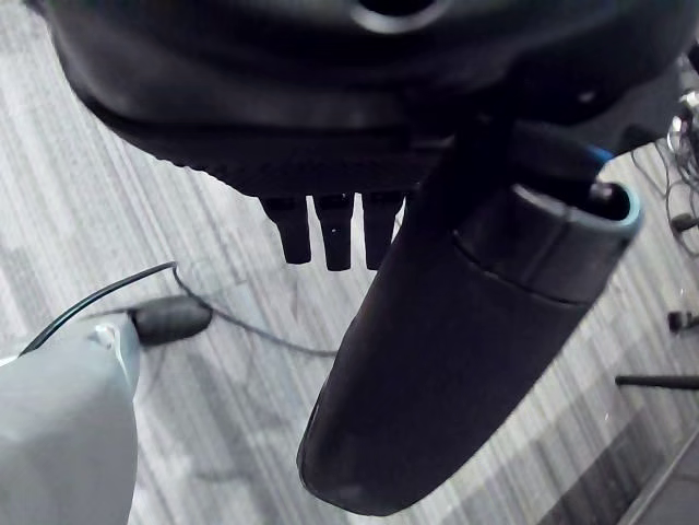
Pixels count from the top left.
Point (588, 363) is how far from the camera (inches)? around 37 inches
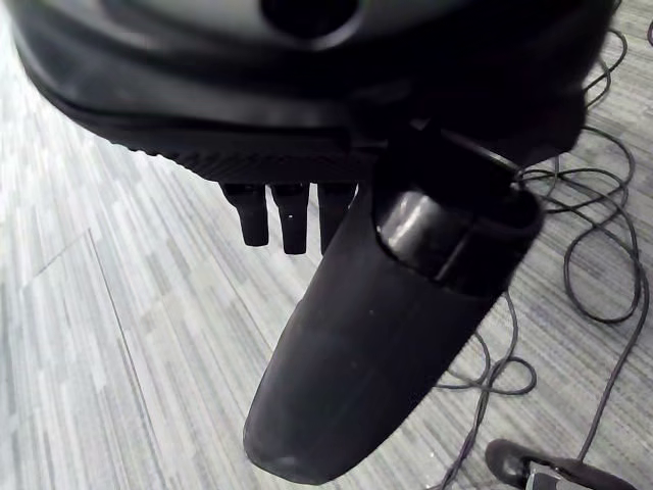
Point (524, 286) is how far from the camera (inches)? around 21 inches
